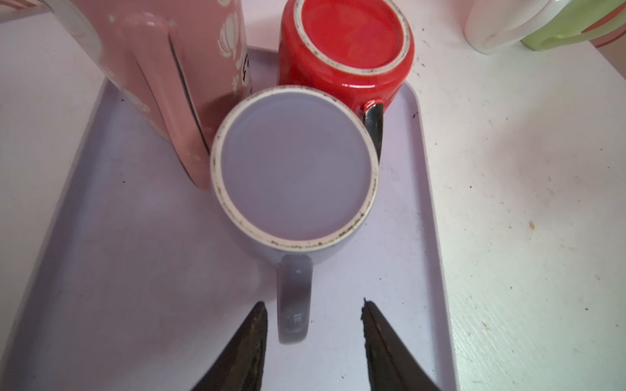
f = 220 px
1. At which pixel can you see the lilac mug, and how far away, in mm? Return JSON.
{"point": [294, 162], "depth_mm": 99}
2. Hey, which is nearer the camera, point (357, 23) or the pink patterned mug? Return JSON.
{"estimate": "pink patterned mug"}
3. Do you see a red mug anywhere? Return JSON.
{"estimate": true}
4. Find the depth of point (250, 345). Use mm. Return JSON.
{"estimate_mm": 74}
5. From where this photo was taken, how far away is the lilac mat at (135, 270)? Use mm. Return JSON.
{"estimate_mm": 146}
